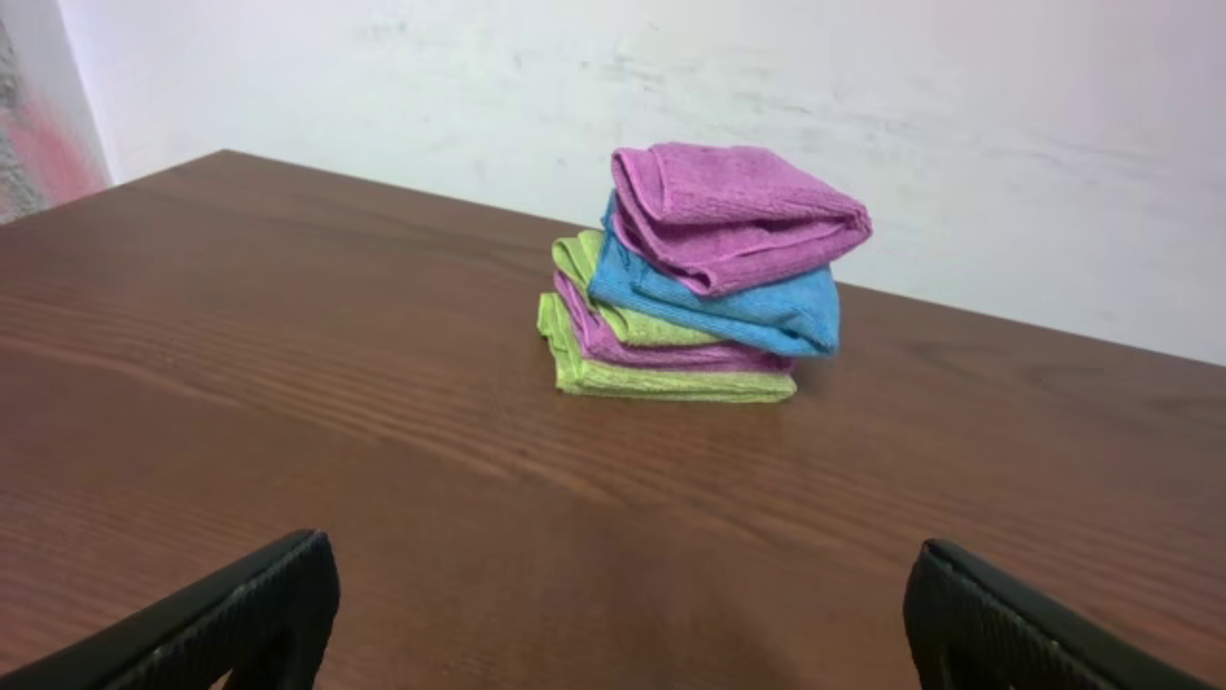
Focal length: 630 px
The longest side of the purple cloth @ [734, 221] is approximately 158 mm.
